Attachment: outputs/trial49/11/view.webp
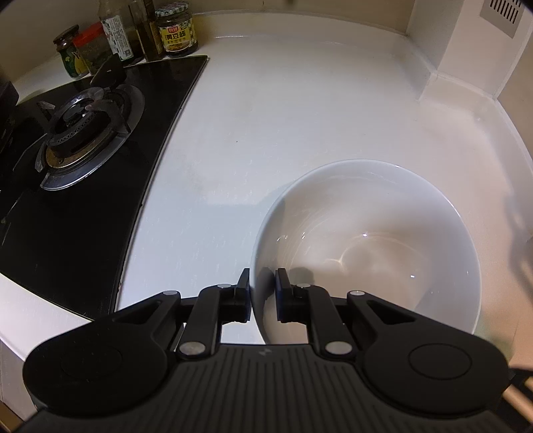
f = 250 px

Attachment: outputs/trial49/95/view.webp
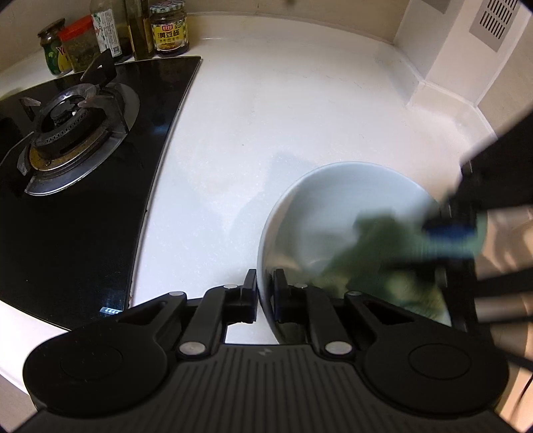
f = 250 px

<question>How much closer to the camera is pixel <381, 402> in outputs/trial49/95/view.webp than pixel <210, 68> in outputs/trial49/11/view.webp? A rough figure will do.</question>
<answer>289 mm</answer>
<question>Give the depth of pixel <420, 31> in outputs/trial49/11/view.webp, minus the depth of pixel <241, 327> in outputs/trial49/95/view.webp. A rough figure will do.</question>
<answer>98 mm</answer>
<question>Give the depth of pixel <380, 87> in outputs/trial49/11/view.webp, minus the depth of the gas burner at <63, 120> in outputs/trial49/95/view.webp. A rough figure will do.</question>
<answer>106 mm</answer>
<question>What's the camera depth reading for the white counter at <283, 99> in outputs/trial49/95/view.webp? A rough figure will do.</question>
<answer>300 mm</answer>
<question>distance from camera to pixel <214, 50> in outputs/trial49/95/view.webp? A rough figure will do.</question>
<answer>348 mm</answer>
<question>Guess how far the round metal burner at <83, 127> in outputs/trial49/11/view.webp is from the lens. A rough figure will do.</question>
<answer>227 mm</answer>
